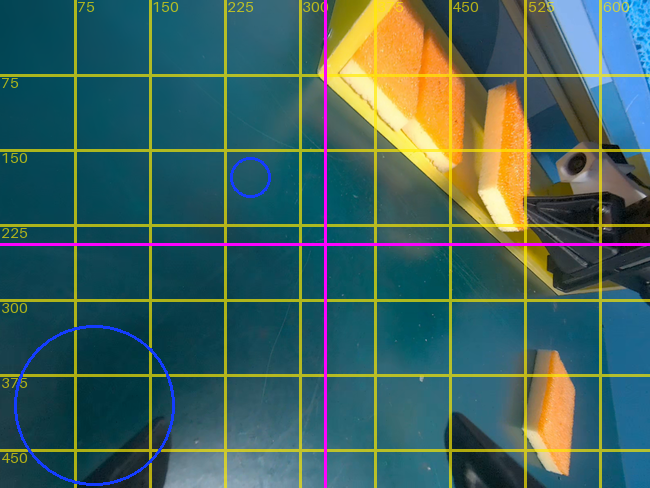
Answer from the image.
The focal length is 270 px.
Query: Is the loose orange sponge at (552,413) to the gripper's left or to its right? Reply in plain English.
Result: For the loose orange sponge at (552,413), it's right.
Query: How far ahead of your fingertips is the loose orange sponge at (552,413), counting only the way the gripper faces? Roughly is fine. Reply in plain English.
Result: Looks like 14 centimeters.
